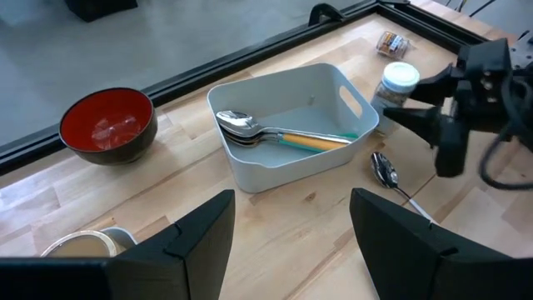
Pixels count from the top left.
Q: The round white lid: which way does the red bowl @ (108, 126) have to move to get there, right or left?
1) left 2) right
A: 2
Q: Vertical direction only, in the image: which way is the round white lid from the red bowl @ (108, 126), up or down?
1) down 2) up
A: 2
